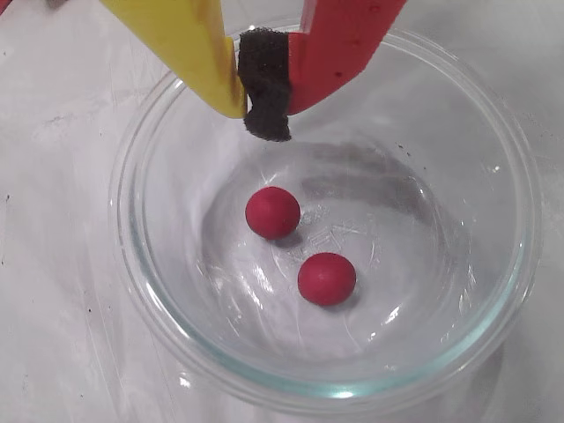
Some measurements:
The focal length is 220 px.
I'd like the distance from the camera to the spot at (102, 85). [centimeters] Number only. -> 17
